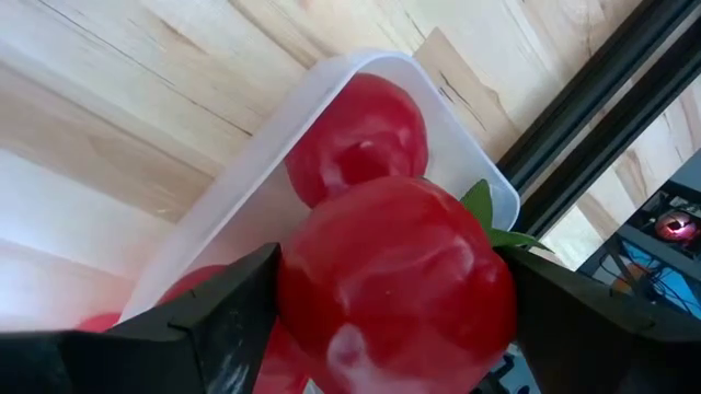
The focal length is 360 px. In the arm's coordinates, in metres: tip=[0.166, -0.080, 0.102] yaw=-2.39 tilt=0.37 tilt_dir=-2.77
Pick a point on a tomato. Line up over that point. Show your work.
Tomato: at (397, 287)
Going straight down, the gripper lands at: (388, 259)
Error right in the image ≈ -0.010 m, after correcting for the viewing angle (in raw pixels, the point is right of the landing spot)
Error up in the image ≈ 0.014 m, after correcting for the viewing angle (in raw pixels, the point is below the landing spot)
Image right, in the arm's axes = (cos(yaw), sin(yaw)) = (cos(-2.39), sin(-2.39)) = (-0.731, -0.683)
Image up, in the arm's axes = (-sin(yaw), cos(yaw)) = (0.683, -0.731)
Move = error right × image right + error up × image up = -0.010 × (-0.731, -0.683) + 0.014 × (0.683, -0.731) = (0.017, -0.003) m
New position = tip + move = (0.166, -0.080) + (0.017, -0.003) = (0.183, -0.083) m
Length of the move = √(0.017² + (-0.003)²) = 0.017 m
Lined up before moving (within 0.02 m)? 0.017 < 0.02, so yes
